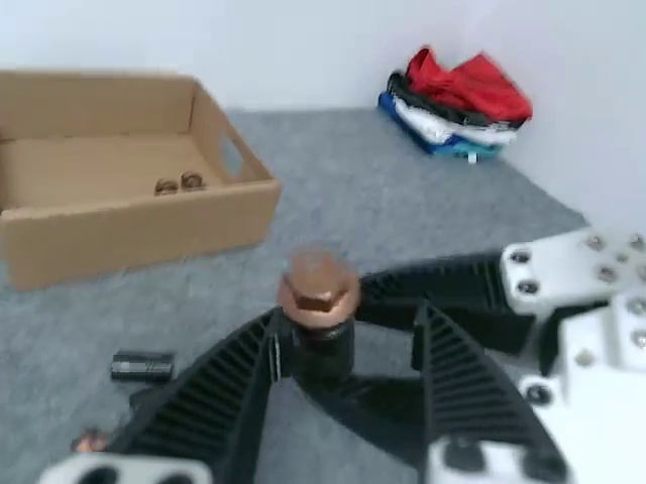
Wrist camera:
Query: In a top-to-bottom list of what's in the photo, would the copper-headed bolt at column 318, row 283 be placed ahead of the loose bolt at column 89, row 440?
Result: yes
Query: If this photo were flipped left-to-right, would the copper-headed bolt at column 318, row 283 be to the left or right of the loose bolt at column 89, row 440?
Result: left
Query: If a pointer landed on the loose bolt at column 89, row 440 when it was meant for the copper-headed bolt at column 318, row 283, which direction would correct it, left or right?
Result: right
